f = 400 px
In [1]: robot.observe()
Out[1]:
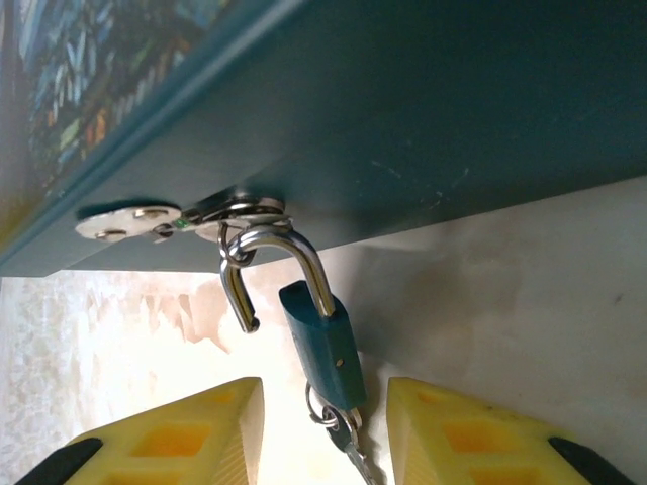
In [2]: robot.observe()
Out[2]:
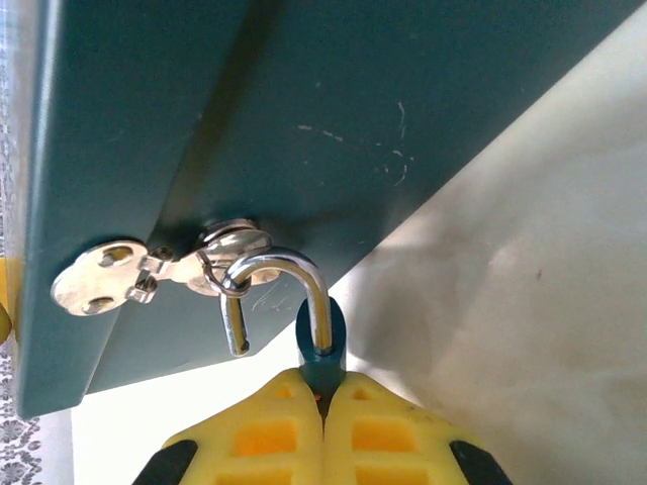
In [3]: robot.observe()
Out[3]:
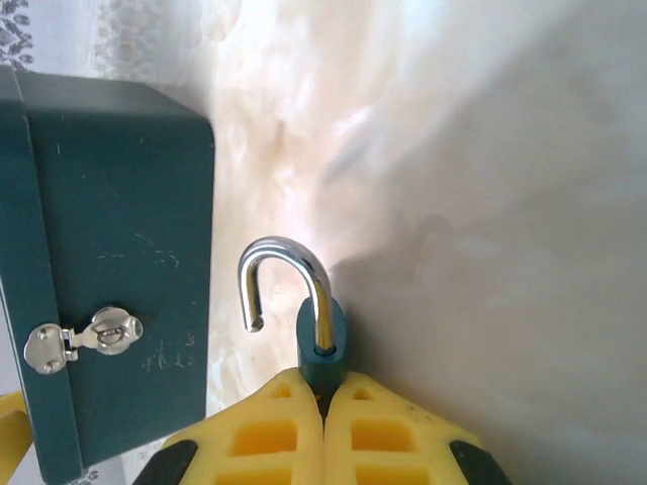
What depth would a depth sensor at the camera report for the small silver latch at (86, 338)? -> 5.9 in.
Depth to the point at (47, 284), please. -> 5.4 in.
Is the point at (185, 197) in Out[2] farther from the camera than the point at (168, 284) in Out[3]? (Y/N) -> N.
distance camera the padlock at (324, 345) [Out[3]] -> 3.3 in.
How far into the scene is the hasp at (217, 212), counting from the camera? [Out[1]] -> 2.8 in.
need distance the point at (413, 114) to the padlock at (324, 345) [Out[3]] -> 2.0 in.
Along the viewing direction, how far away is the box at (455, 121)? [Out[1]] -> 1.9 in.
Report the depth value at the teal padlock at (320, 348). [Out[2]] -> 3.3 in.
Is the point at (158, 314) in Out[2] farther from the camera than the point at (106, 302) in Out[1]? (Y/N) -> N.
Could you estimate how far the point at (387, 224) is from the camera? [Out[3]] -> 3.4 in.
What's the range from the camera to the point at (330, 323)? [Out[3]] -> 3.3 in.
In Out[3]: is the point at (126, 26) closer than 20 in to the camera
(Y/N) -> Y.
